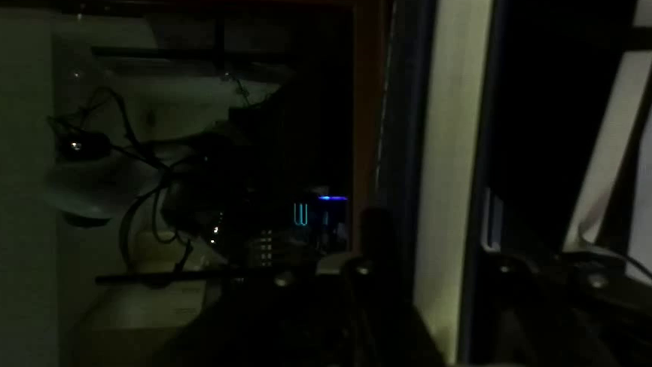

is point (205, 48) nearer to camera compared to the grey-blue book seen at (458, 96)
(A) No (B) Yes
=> A
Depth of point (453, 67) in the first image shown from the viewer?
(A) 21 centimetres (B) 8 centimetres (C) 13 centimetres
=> C
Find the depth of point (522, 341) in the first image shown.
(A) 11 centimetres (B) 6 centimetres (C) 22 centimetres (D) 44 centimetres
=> A
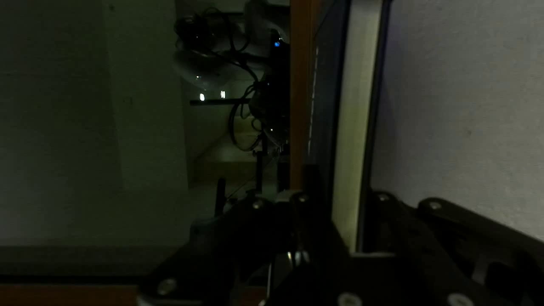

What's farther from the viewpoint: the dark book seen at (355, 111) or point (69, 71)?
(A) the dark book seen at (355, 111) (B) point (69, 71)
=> B
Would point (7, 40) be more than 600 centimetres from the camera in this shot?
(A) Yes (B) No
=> B
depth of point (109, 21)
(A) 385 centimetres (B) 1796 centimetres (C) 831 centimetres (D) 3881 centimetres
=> A
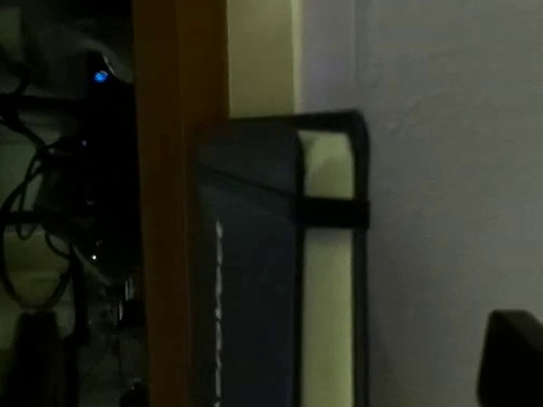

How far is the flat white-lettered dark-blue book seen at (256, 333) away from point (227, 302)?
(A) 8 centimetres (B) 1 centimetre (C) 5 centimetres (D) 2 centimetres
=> C
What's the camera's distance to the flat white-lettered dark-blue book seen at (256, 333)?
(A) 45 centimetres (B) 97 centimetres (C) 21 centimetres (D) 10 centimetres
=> C
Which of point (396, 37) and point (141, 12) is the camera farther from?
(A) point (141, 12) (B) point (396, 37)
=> A
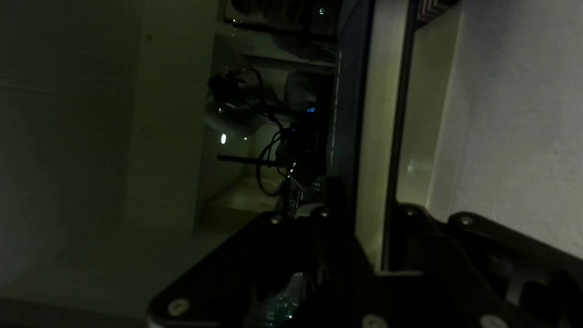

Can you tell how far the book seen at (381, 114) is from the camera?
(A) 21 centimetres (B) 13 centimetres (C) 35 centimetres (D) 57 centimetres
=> B
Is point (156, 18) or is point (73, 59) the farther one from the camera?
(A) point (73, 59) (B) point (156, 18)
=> B
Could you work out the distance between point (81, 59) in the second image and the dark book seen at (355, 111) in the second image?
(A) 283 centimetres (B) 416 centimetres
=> B
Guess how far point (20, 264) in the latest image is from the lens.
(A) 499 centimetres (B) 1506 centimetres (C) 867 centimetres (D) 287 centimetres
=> D
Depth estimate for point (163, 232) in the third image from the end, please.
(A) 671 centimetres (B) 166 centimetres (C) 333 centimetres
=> C
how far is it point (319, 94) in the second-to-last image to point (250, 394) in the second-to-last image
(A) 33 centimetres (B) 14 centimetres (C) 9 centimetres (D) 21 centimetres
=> C
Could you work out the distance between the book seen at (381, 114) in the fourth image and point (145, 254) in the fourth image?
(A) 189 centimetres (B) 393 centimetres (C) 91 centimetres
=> B
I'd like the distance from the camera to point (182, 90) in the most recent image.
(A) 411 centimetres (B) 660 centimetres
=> A
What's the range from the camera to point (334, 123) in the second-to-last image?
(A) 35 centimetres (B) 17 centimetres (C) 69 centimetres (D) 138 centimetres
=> B
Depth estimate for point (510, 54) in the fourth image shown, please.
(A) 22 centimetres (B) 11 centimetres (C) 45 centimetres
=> A
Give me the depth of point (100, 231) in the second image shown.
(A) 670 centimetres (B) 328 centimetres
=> B
